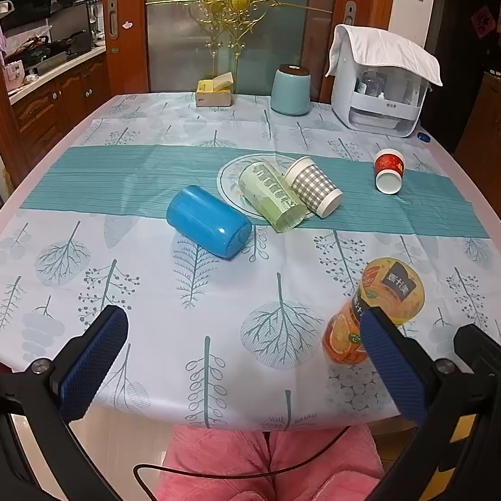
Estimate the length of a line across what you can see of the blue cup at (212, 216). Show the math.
Actual size ≈ 8.1 cm
Endpoints: (195, 243), (222, 201)
Apparent size = √((222 - 195)² + (243 - 201)²) = 50 px
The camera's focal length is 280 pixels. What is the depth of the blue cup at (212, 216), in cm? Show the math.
Depth = focal length × actual size / apparent size = 280 × 8.1 / 50 = 45.4 cm
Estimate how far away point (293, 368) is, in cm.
33.6
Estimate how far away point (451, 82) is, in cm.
239.4
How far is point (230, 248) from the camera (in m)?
0.434
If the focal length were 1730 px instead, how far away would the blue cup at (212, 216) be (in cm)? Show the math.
Depth = focal length × actual size / apparent size = 1730 × 8.1 / 50 = 280.3 cm
